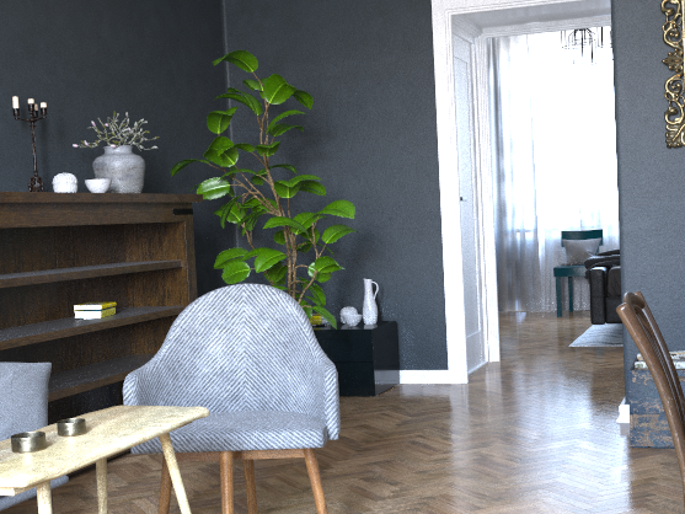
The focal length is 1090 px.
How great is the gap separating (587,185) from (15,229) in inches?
276

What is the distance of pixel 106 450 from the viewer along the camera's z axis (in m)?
2.31

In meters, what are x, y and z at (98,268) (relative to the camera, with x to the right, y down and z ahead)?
(-1.06, 0.05, 4.80)

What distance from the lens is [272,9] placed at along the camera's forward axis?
22.3 feet

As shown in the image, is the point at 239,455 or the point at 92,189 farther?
the point at 92,189

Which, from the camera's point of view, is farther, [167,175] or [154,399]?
[167,175]

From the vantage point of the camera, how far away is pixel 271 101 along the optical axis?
560 cm

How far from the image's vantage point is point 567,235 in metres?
10.6

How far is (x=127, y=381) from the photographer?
3.27 meters

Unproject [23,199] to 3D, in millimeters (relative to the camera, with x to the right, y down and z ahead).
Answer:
(-1202, -215, 4160)

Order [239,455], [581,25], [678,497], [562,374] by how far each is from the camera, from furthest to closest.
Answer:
[581,25] → [562,374] → [678,497] → [239,455]

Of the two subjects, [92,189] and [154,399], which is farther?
[92,189]

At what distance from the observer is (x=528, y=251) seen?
10919 mm

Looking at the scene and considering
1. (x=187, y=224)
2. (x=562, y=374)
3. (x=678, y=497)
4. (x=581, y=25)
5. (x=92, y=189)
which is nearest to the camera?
(x=678, y=497)

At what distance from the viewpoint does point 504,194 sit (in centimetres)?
1097

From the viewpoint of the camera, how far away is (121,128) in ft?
18.8

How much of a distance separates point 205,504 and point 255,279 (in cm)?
307

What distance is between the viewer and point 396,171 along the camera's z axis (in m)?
6.57

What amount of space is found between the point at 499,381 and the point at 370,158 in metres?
1.55

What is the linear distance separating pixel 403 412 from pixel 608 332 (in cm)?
357

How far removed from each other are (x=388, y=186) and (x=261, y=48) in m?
1.19

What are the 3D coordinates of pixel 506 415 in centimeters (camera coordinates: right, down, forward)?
(81, 78, 537)

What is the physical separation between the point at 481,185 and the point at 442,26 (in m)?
1.29
